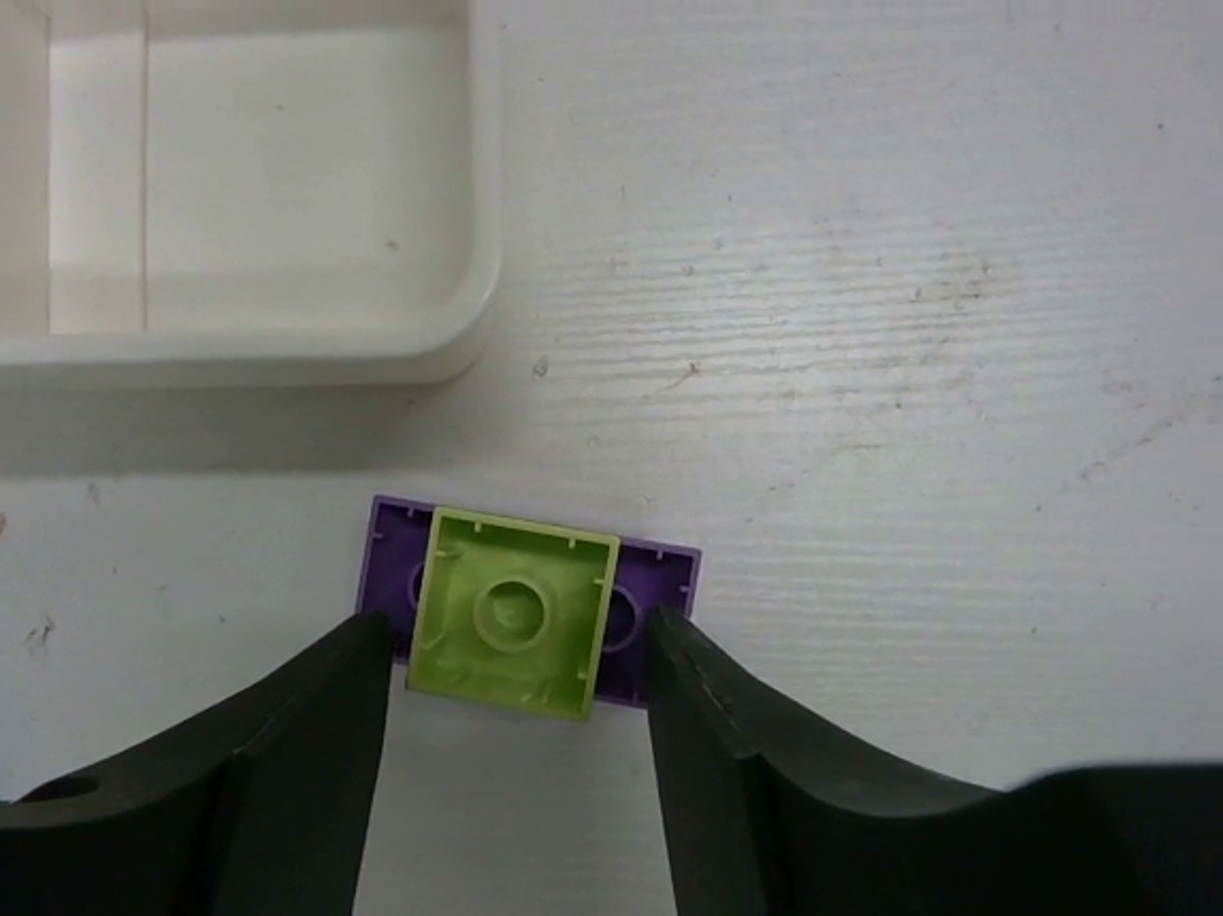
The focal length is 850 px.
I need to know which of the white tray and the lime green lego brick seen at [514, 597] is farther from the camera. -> white tray
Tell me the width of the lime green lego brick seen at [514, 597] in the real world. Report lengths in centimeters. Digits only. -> 3.1
